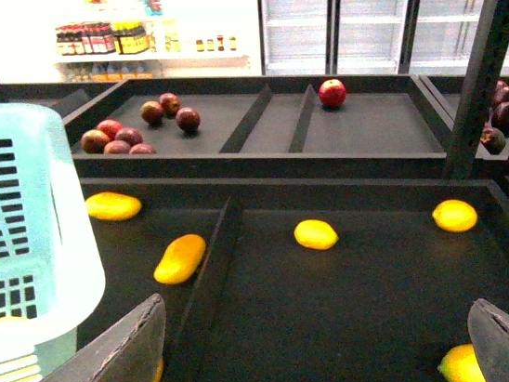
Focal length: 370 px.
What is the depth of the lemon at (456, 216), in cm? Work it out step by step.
Actual size ≈ 8.7 cm
Edges: (432, 216), (476, 216)
Apparent size = 476 - 432 = 44 px
Distance = focal length * actual size / apparent size = 370 * 8.7 / 44 = 73.2 cm
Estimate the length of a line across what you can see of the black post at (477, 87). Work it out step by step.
Actual size ≈ 5.5 cm
Edges: (464, 84), (492, 92)
Apparent size = sqrt((492 - 464)^2 + (92 - 84)^2) = 29 px
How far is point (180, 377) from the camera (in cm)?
48.5
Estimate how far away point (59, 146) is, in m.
0.33
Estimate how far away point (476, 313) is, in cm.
9.6
